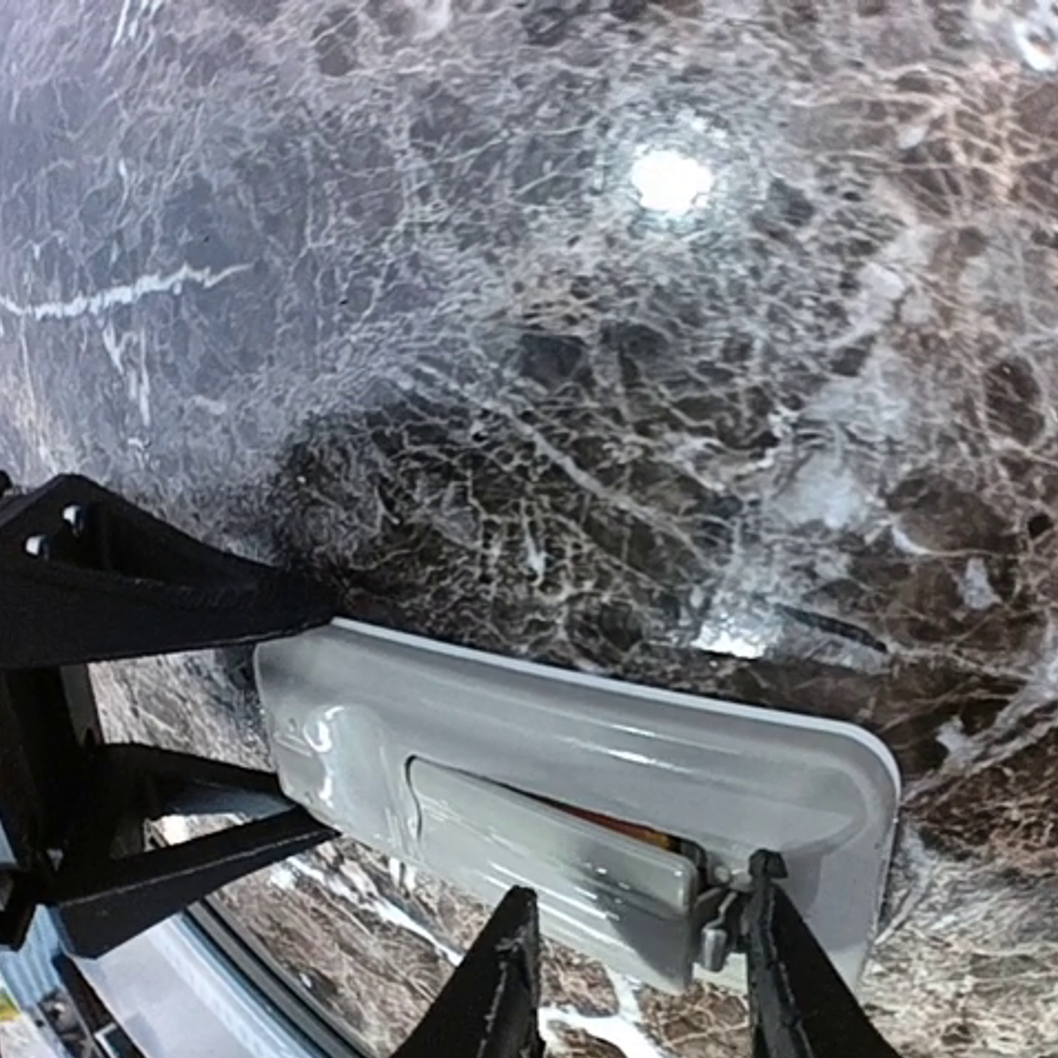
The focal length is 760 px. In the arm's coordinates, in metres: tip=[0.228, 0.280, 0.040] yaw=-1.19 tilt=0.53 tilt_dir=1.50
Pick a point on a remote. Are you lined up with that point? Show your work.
Remote: at (617, 744)
Where the gripper would land: (655, 903)
Error right in the image: about -0.011 m
Error up in the image: about 0.019 m
Image right, in the arm's axes = (cos(yaw), sin(yaw)) = (cos(-1.19), sin(-1.19)) = (0.372, -0.928)
Image up, in the arm's axes = (-sin(yaw), cos(yaw)) = (0.928, 0.372)
Move = error right * image right + error up * image up = -0.011 * (0.372, -0.928) + 0.019 * (0.928, 0.372) = (0.014, 0.017) m
Target = tip + move = (0.228, 0.280) + (0.014, 0.017) = (0.242, 0.297) m
Distance to move = sqrt(0.014^2 + 0.017^2) = 0.022 m
Lined up (within 0.02 m)? 0.022 >= 0.02, so no
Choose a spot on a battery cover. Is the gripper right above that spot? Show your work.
Battery cover: at (551, 855)
Where the gripper would land: (655, 903)
Error right in the image: about -0.018 m
Error up in the image: about 0.002 m
Image right, in the arm's axes = (cos(yaw), sin(yaw)) = (cos(-1.19), sin(-1.19)) = (0.372, -0.928)
Image up, in the arm's axes = (-sin(yaw), cos(yaw)) = (0.928, 0.372)
Move = error right * image right + error up * image up = -0.018 * (0.372, -0.928) + 0.002 * (0.928, 0.372) = (-0.005, 0.017) m
Target = tip + move = (0.228, 0.280) + (-0.005, 0.017) = (0.223, 0.297) m
Distance to move = sqrt((-0.005)^2 + 0.017^2) = 0.018 m
Lined up (within 0.02 m)? 0.018 < 0.02, so yes
